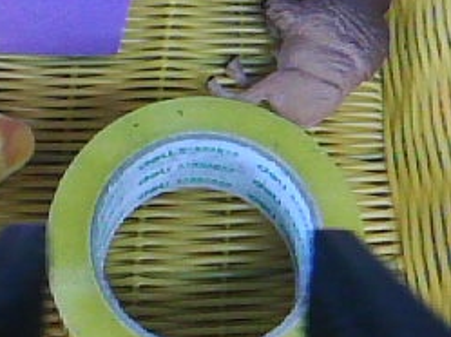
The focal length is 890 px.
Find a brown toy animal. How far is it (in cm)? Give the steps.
Location: (334, 31)
Opposite edges: (264, 11), (376, 71)
Apparent size = √((376 - 264)² + (71 - 11)²) = 127 px
Actual size ≈ 5.4 cm
Depth = focal length × actual size / apparent size = 890 × 5.4 / 127 = 37.8 cm
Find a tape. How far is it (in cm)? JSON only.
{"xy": [225, 145], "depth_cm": 33.2}
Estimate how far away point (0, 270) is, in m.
0.099
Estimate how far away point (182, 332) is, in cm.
34.2
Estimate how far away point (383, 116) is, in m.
0.391
